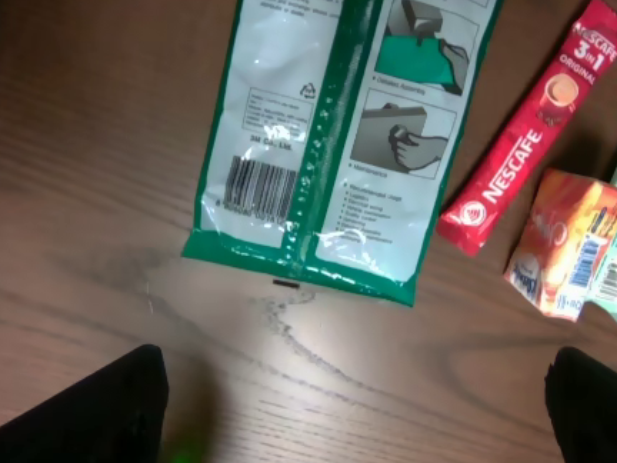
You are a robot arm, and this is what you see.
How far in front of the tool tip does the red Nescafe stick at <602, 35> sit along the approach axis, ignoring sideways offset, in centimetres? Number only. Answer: 19.8
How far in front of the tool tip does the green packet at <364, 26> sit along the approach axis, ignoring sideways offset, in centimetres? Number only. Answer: 18.4
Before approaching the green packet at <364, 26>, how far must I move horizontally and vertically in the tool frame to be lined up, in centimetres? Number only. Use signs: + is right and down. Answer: 0.6, -5.1
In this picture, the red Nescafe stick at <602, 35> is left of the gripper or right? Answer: right
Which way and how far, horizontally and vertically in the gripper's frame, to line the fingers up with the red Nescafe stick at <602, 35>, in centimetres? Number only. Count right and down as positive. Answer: 13.6, -4.6
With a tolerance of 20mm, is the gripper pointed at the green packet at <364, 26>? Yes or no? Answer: no
